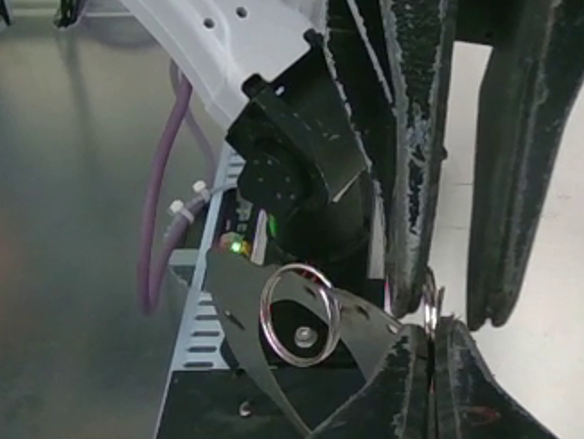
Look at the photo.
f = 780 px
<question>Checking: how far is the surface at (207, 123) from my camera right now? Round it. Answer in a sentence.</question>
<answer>The estimated depth of the surface at (207, 123) from the camera is 63 cm.</answer>
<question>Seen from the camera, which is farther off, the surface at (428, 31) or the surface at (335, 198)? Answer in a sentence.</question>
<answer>Of the surface at (428, 31) and the surface at (335, 198), the more distant from the viewpoint is the surface at (335, 198).</answer>
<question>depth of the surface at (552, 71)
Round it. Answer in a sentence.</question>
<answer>The depth of the surface at (552, 71) is 14 cm.</answer>
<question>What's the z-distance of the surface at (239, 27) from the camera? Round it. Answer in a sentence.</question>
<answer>The surface at (239, 27) appears at a camera distance of 42 cm.</answer>
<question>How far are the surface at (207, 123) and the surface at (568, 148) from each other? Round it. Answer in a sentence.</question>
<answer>The distance from the surface at (207, 123) to the surface at (568, 148) is 28 cm.</answer>
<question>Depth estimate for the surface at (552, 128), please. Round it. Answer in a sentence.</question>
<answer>From the viewpoint of this photo, the surface at (552, 128) is 15 cm away.</answer>
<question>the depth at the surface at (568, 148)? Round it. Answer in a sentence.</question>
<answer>From where the picture was taken, the surface at (568, 148) is about 55 cm away.</answer>
